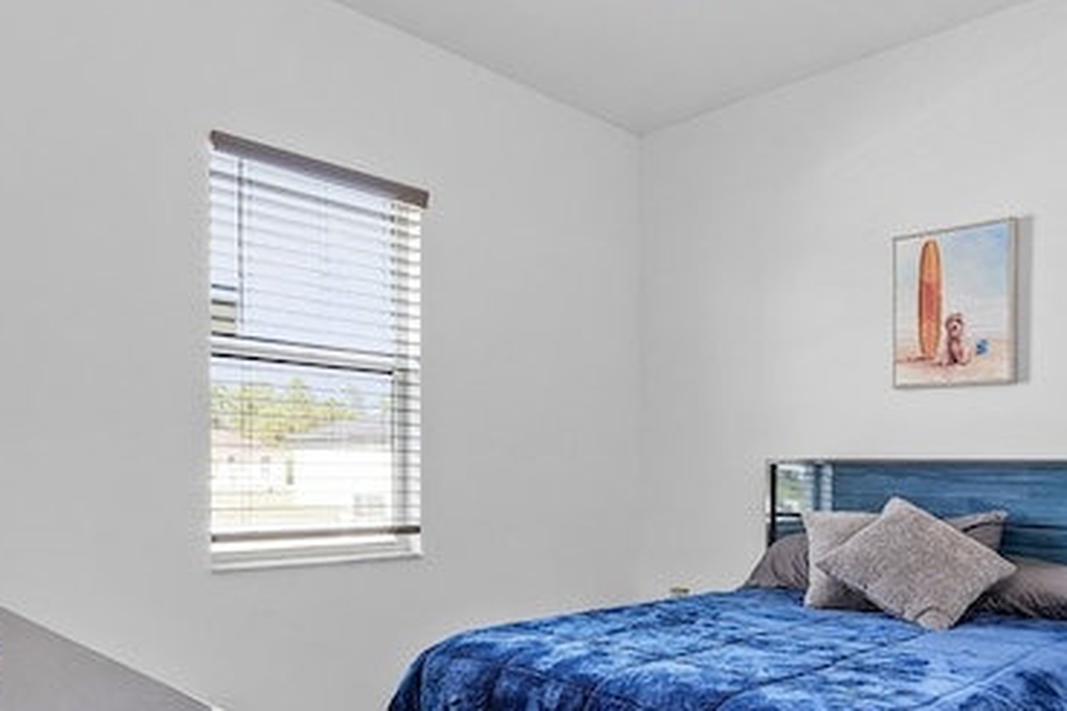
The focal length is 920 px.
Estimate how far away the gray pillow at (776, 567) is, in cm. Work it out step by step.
Edges: (744, 583), (808, 583)
Physical size ≈ 25.5 cm
Apparent size = 808 - 744 = 64 px
Distance = focal length * physical size / apparent size = 920 * 25.5 / 64 = 366.6 cm
